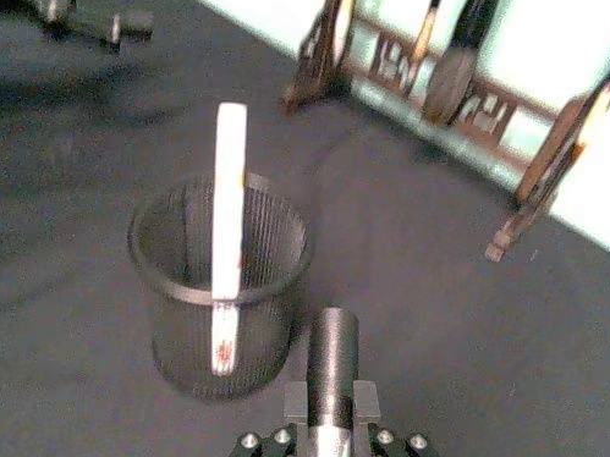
Operator: How far into the scene is the marker @ column 227, row 220, counting from the camera? I need it in inches. Roughly is fine.
Robot: 10 inches
Operator: Depth estimate for the spot at column 505, row 212, please. I need it in inches. Roughly is fine.
Robot: 17 inches
Operator: Tell me how far into the scene the spot at column 133, row 246 sits, measured from the camera. I need it in inches. Roughly is fine.
Robot: 9 inches
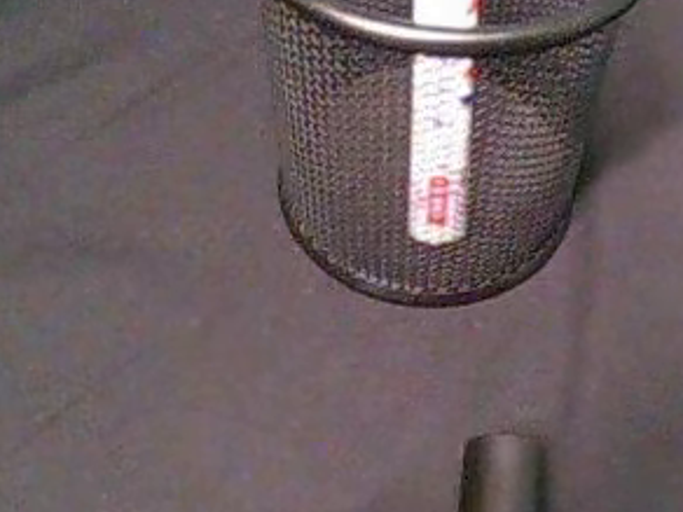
Operator: How far into the scene is the pen holder @ column 340, row 141, counting from the camera? I need it in inches. Roughly is fine.
Robot: 8 inches
Operator: Depth estimate for the spot at column 76, row 398, please. I need it in inches. Roughly is fine.
Robot: 9 inches
Operator: Tell me how far into the scene the spot at column 345, row 199 sits, measured from the camera. I need it in inches. Roughly is fine.
Robot: 9 inches
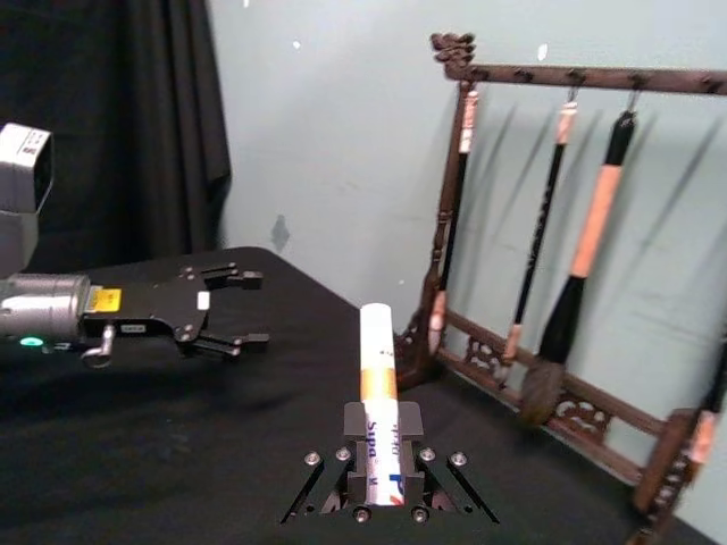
Operator: How far into the scene is the marker @ column 377, row 368, counting from the camera? I need it in inches. Roughly is fine.
Robot: 6 inches
Operator: Depth estimate for the spot at column 652, row 181, please. I need it in inches. Roughly is fine.
Robot: 14 inches
Operator: Tell me how far into the scene the spot at column 684, row 148 sits, measured from the camera. I need it in inches. Roughly is fine.
Robot: 13 inches
